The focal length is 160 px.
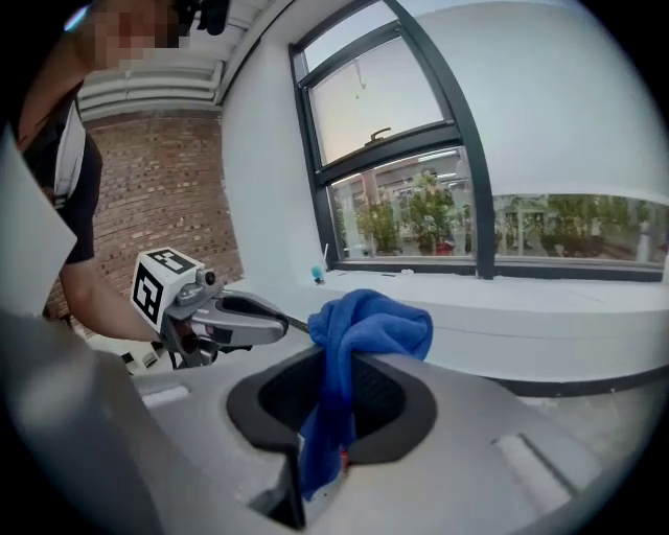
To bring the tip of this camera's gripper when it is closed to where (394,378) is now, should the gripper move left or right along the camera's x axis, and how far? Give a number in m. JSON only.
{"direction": "right", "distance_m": 0.034}

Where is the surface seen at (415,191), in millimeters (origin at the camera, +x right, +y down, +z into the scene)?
(407, -393, 717)

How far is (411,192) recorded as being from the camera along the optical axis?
73.1cm

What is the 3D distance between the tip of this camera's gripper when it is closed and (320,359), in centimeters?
1.4

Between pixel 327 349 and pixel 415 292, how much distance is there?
0.580 meters

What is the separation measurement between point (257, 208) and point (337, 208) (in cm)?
67.6

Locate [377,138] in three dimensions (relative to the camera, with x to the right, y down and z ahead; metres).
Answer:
(0.225, -0.702, 0.699)

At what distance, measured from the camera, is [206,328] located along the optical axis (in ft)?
0.429

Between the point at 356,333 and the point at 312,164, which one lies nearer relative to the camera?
the point at 356,333

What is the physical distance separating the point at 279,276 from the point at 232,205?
43.20 inches

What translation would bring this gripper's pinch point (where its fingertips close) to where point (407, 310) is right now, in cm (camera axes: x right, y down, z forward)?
(6.0, -2.1, 0.4)

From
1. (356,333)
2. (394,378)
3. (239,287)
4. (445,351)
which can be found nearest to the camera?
(394,378)

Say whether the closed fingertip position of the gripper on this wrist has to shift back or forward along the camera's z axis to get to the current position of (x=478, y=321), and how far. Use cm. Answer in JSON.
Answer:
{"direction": "forward", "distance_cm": 28.3}

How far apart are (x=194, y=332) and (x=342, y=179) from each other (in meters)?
1.063

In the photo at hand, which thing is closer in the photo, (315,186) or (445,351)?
(445,351)

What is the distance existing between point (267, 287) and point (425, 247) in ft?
4.264

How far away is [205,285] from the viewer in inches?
6.52

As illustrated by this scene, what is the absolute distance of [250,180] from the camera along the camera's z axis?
3.851 ft

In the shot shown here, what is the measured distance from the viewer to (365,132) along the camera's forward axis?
0.729 meters

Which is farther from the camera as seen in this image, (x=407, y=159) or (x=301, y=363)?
(x=407, y=159)

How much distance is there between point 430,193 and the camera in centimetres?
67.4

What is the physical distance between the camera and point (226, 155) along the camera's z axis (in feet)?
4.423

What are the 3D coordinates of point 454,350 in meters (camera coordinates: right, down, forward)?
(0.431, 0.303, 0.460)

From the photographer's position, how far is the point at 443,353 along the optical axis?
19.25 inches

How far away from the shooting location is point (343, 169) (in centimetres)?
86.0

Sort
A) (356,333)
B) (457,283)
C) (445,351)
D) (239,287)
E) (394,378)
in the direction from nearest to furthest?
(394,378)
(356,333)
(445,351)
(457,283)
(239,287)

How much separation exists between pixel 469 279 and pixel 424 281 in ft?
0.664
